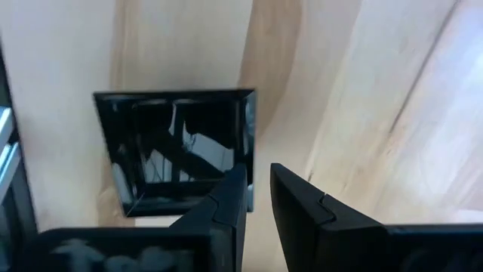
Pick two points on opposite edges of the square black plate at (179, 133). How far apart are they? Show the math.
True span ≈ 6.5 cm
Edges: (108, 154), (252, 151)
Apparent span = √((252 − 108)² + (154 − 151)²) = 144 px
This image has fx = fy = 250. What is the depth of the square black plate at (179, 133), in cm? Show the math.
Depth = focal length × true span ÷ apparent span = 250 × 6.5 ÷ 144 = 11.3 cm
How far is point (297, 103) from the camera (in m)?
0.11
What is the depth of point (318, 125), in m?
0.12
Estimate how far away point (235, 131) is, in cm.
10.9
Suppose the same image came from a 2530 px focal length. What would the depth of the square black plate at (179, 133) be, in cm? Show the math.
Depth = focal length × true span ÷ apparent span = 2530 × 6.5 ÷ 144 = 114.2 cm
